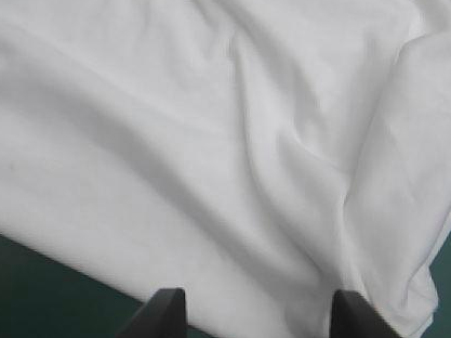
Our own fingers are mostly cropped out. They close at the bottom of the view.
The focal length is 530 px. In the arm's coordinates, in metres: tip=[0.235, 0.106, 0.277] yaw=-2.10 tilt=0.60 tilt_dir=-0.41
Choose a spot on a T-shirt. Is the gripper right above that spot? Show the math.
T-shirt: at (261, 131)
Where the gripper would land: (276, 319)
Error right in the image ≈ -0.010 m
Error up in the image ≈ 0.111 m
Image right, in the arm's axes = (cos(yaw), sin(yaw)) = (cos(-2.10), sin(-2.10)) = (-0.505, -0.863)
Image up, in the arm's axes = (-sin(yaw), cos(yaw)) = (0.863, -0.505)
Move = error right * image right + error up * image up = -0.010 * (-0.505, -0.863) + 0.111 * (0.863, -0.505) = (0.101, -0.047) m
Goal = tip + move = (0.235, 0.106) + (0.101, -0.047) = (0.336, 0.059) m
Distance to move = sqrt(0.101^2 + (-0.047)^2) = 0.111 m
Lined up (within 0.02 m)? 0.111 >= 0.02, so no
